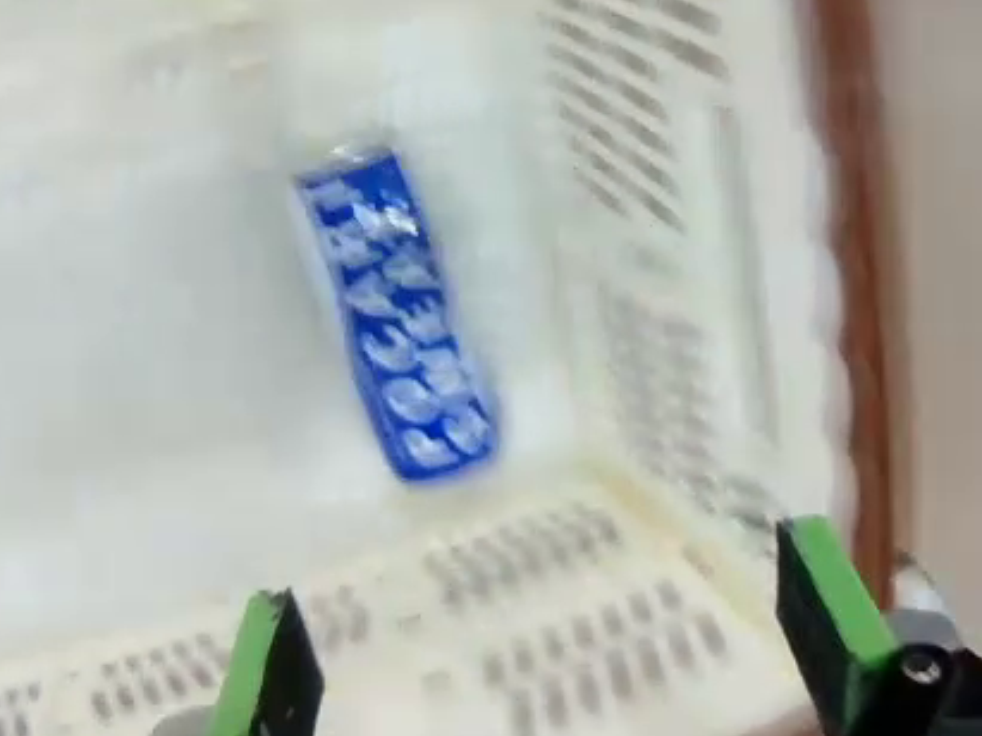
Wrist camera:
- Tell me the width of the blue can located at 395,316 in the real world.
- 3.7 centimeters
